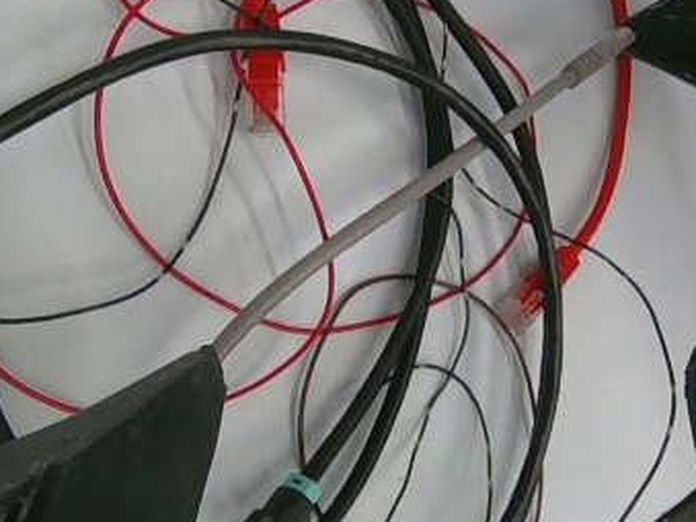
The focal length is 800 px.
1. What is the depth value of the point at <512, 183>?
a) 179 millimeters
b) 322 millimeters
b
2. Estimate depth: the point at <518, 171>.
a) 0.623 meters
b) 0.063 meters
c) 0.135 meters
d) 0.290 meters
d
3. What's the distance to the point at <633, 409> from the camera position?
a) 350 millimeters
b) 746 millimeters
a
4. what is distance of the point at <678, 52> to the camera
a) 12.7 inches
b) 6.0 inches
a
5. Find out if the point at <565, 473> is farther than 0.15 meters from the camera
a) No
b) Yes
b
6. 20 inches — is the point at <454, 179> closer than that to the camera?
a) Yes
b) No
a
